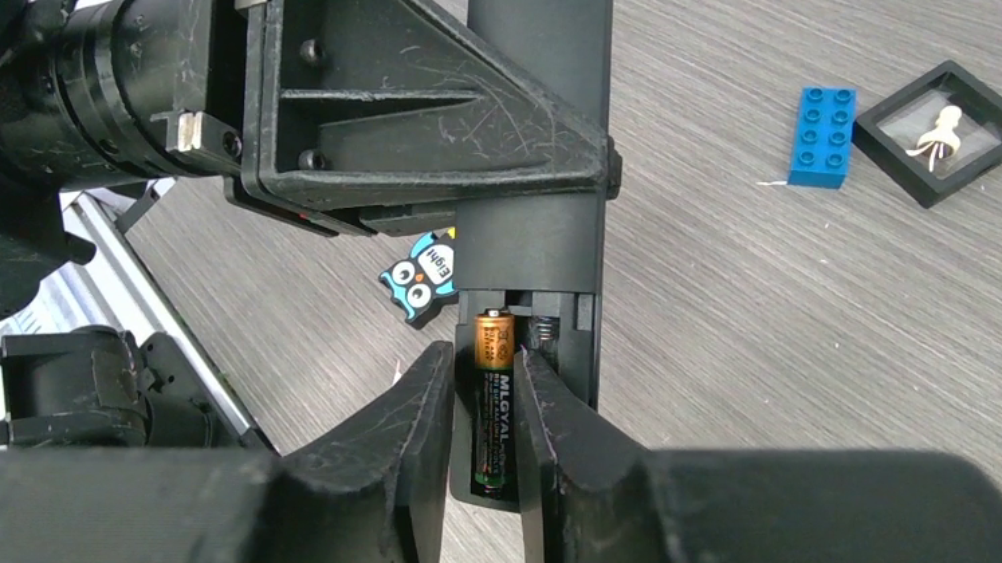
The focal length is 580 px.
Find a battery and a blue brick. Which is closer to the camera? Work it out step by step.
Battery: pixel (496, 319), depth ≈ 13.9 cm
Blue brick: pixel (820, 157), depth ≈ 36.3 cm
Depths: 13.9 < 36.3
Closer to the camera: battery
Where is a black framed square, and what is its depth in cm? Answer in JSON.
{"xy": [994, 130], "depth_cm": 35.1}
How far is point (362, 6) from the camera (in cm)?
15.2
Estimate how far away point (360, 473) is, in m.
0.070
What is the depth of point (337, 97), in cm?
14.1
